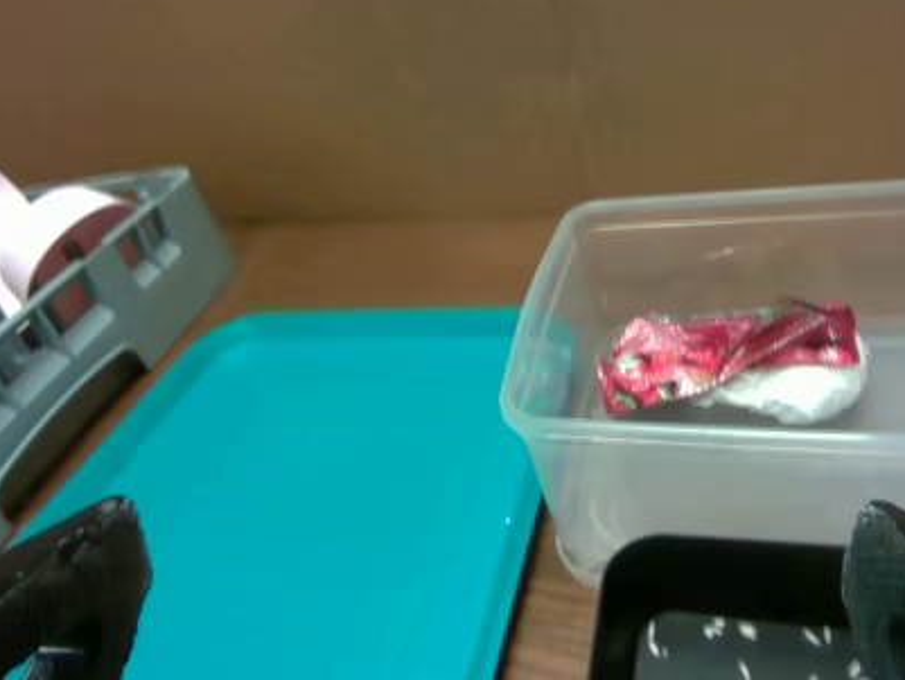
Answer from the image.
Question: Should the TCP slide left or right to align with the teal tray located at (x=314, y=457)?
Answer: left

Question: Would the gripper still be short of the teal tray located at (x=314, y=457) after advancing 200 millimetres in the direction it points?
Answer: Yes.

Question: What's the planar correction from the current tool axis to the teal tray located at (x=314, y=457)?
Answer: 111 millimetres to the left and 220 millimetres down.

